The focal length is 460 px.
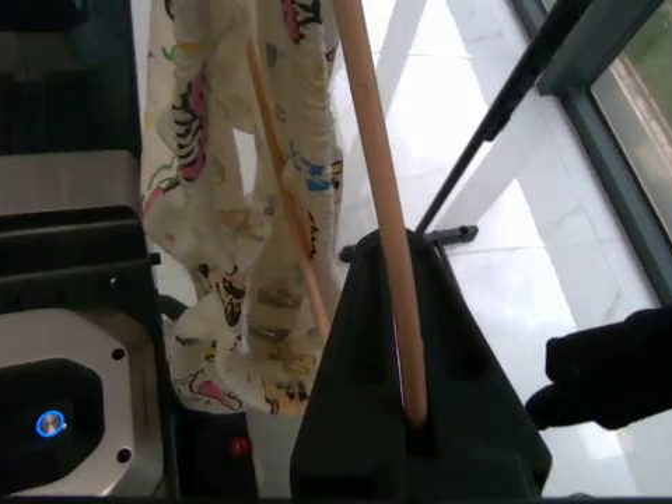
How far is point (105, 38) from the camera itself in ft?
1.330

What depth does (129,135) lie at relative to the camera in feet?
1.211

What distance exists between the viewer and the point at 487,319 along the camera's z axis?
1.193m

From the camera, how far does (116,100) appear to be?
1.244 ft

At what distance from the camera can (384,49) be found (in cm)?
160.9

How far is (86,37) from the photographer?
402 mm

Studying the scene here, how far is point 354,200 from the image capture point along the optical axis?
1308mm

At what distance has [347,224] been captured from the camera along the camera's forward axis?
4.182 feet
